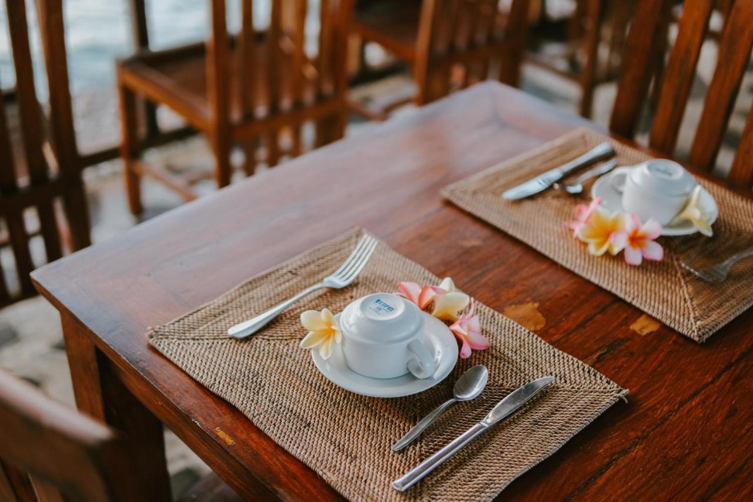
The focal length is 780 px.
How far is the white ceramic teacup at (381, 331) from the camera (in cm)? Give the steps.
Edges: (341, 344), (433, 344)
Actual size across the line of sight ≈ 9.7 cm
Size in pixels = 433 − 341 = 92 px
Distance = focal length × actual size ÷ size in pixels = 780 × 9.7 ÷ 92 = 82.2 cm
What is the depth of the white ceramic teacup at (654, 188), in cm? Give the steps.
Edges: (675, 161), (640, 220)
Actual size across the line of sight ≈ 9.3 cm
Size in pixels = √((675 − 640)² + (220 − 161)²) = 69 px
Distance = focal length × actual size ÷ size in pixels = 780 × 9.3 ÷ 69 = 105.1 cm
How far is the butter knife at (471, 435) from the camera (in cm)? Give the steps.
Edges: (393, 488), (549, 376)
Actual size across the line of sight ≈ 19.6 cm
Size in pixels = √((549 − 393)² + (488 − 376)²) = 192 px
Distance = focal length × actual size ÷ size in pixels = 780 × 19.6 ÷ 192 = 79.6 cm
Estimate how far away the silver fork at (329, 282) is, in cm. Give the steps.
Edges: (239, 339), (377, 241)
Actual size across the line of sight ≈ 21.2 cm
Size in pixels = √((377 − 239)² + (339 − 241)²) = 169 px
Distance = focal length × actual size ÷ size in pixels = 780 × 21.2 ÷ 169 = 97.8 cm
